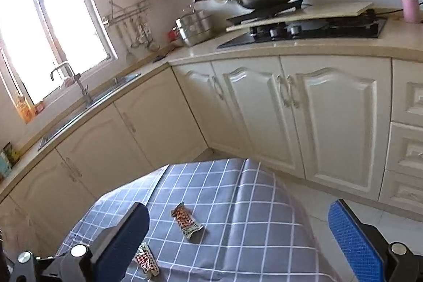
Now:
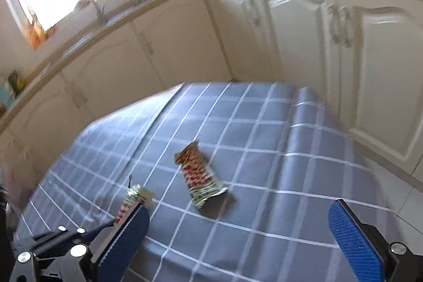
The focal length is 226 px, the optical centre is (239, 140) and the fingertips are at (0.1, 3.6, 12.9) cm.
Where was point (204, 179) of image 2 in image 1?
[190, 223]
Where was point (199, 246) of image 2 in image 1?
[191, 259]
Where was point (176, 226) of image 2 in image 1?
[177, 251]
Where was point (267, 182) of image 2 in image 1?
[226, 219]
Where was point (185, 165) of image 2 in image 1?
[178, 216]
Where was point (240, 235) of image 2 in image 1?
[213, 249]
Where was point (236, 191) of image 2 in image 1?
[209, 227]
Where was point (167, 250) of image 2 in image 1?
[173, 264]
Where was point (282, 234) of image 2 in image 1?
[235, 245]
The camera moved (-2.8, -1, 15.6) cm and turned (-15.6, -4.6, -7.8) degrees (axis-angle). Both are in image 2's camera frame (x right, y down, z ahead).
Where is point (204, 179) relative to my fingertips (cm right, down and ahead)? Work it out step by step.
In image 1: (190, 223)
Lens distortion: too large to triangulate
Depth ~ 20.9 cm
Right of the camera = (x - centre x) * depth / focal length = (204 - 239) * 20.9 / 226 = -3.2 cm
Down from the camera = (y - centre y) * depth / focal length = (179 - 140) * 20.9 / 226 = 3.6 cm
From the fingertips = (right, down, depth) - fingertips = (-3.2, 3.6, 20.9) - (0.1, 3.6, 12.9) = (-3.3, 0.0, 8.0) cm
Would closing now pinch that exact spot? no
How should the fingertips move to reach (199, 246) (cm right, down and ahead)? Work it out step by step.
In image 1: (191, 259)
Lens distortion: too large to triangulate
Depth ~ 17.2 cm
Right of the camera ~ -3.3 cm
Down from the camera ~ 8.9 cm
From the fingertips = (right, down, depth) - fingertips = (-3.3, 8.9, 17.2) - (0.1, 3.6, 12.9) = (-3.4, 5.3, 4.3) cm
Would closing now pinch that exact spot? no
